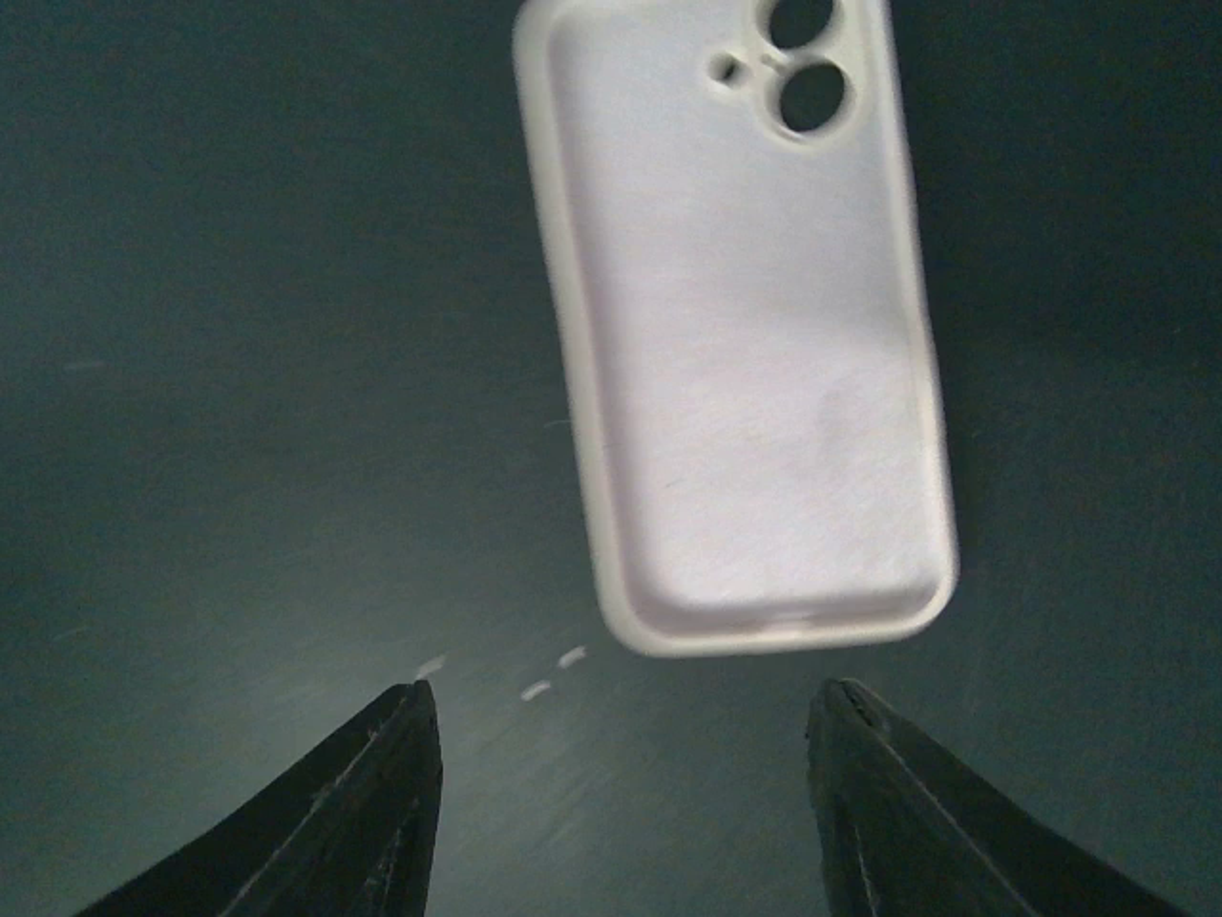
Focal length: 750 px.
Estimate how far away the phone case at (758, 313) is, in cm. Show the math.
True span ≈ 8.1 cm
Opposite edges: (562, 339), (922, 292)
Apparent span = √((922 − 562)² + (339 − 292)²) = 363 px
Depth = focal length × true span / apparent span = 750 × 8.1 / 363 = 16.7 cm
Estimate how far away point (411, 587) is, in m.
0.198
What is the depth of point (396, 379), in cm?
19.2
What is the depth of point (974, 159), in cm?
15.5
